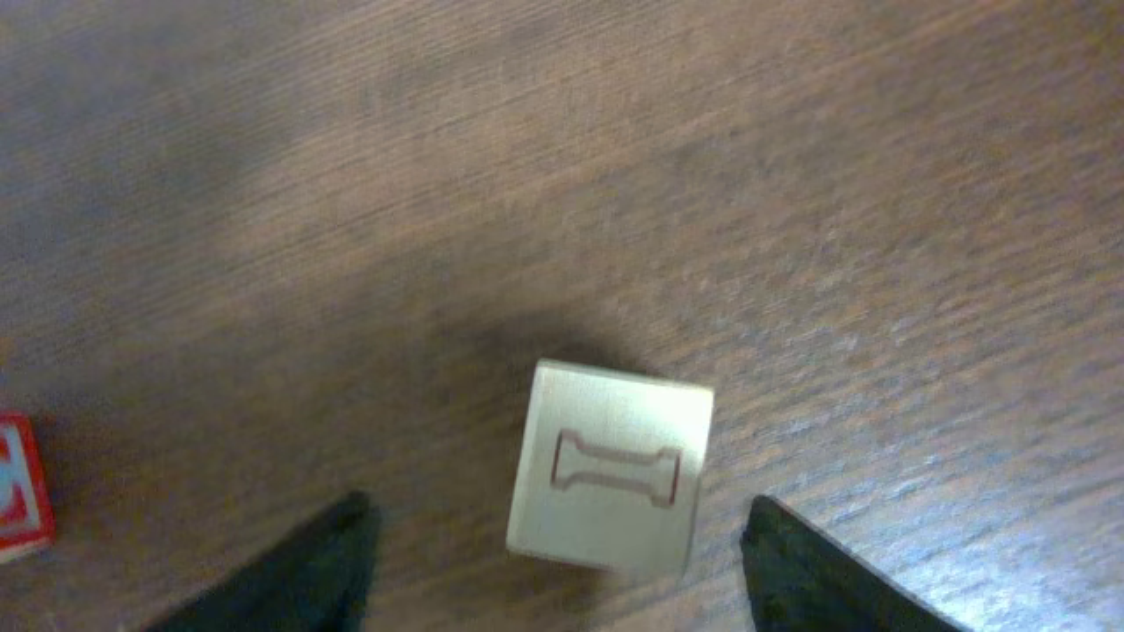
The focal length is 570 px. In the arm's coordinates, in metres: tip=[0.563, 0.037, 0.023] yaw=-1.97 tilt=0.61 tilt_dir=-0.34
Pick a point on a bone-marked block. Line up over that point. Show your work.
Bone-marked block: at (619, 423)
Where the gripper would land: (555, 523)
Offset right in the image: about 0.010 m
Offset up in the image: about 0.016 m
Image right, in the arm's axes = (cos(yaw), sin(yaw)) = (cos(-1.97), sin(-1.97)) = (-0.389, -0.921)
Image up, in the arm's axes = (-sin(yaw), cos(yaw)) = (0.921, -0.389)
Move = offset right * image right + offset up * image up = 0.010 * (-0.389, -0.921) + 0.016 * (0.921, -0.389) = (0.011, -0.015) m
New position = tip + move = (0.563, 0.037) + (0.011, -0.015) = (0.574, 0.022) m
Length of the move = sqrt(0.011^2 + (-0.015)^2) = 0.019 m
Lined up already (within 0.02 m)? 0.019 < 0.02, so yes
